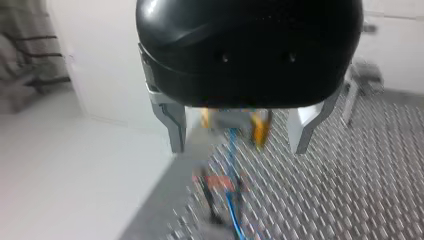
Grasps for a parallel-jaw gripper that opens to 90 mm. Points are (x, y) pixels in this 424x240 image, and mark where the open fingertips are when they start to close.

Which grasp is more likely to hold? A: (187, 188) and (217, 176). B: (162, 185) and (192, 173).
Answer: A

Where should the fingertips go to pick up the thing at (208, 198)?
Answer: [[185, 194], [225, 190]]

